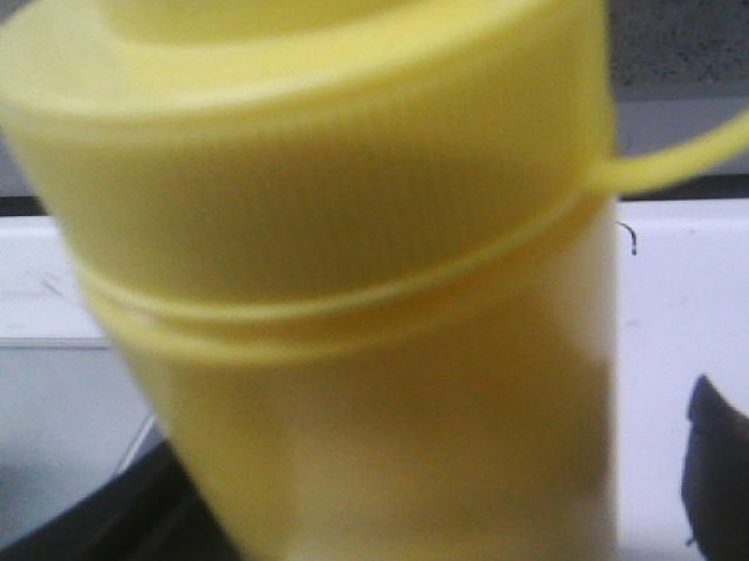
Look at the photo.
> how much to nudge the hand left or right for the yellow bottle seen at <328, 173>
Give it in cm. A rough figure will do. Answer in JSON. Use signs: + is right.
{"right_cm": -2}
